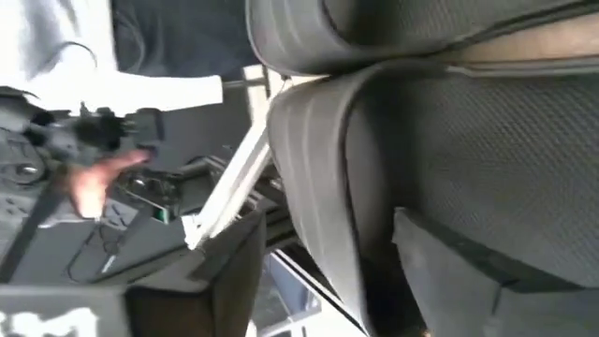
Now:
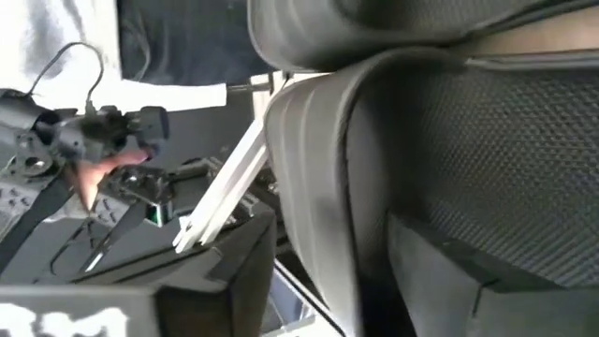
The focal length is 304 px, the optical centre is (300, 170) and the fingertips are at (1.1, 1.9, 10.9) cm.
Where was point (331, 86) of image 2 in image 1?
[329, 96]
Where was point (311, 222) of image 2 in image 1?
[317, 217]
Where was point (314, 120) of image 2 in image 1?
[314, 127]
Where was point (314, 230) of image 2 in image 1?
[320, 225]
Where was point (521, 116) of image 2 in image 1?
[510, 115]
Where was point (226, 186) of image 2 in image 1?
[233, 184]
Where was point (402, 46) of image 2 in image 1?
[390, 59]
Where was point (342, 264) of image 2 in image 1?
[346, 255]
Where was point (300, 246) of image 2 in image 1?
[308, 240]
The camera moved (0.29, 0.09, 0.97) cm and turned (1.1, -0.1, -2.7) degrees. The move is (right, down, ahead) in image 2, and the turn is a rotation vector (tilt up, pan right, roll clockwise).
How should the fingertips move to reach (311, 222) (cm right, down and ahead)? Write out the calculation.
Same point in image 1: (317, 217)
Lens distortion: small
Without the rotation = (317, 217) rotated by (-1.1, 0.1, 2.7) degrees = (315, 224)
Shift in x = 315 - 311 = 4 px, too small to triangulate
Depth by eye ≈ 10.6 cm
Right of the camera = (x - centre x) · depth / focal length = (311 - 300) · 10.6 / 304 = 0.4 cm
Down from the camera = (y - centre y) · depth / focal length = (222 - 170) · 10.6 / 304 = 1.8 cm
From the fingertips = (right, down, depth) - fingertips = (0.4, 1.8, 10.6) - (1.1, 1.9, 10.9) = (-0.7, -0.1, -0.3) cm
Is that point where the fingertips would close? yes
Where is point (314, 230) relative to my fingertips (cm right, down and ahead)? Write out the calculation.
Same point in image 1: (320, 225)
Lens distortion: small
Without the rotation = (320, 225) rotated by (-1.1, 0.1, 2.7) degrees = (318, 232)
Shift in x = 318 - 314 = 4 px, too small to triangulate
Depth by eye ≈ 10.5 cm
Right of the camera = (x - centre x) · depth / focal length = (314 - 300) · 10.5 / 304 = 0.5 cm
Down from the camera = (y - centre y) · depth / focal length = (230 - 170) · 10.5 / 304 = 2.1 cm
From the fingertips = (right, down, depth) - fingertips = (0.5, 2.1, 10.5) - (1.1, 1.9, 10.9) = (-0.6, 0.2, -0.4) cm
Is that point where the fingertips would close? yes
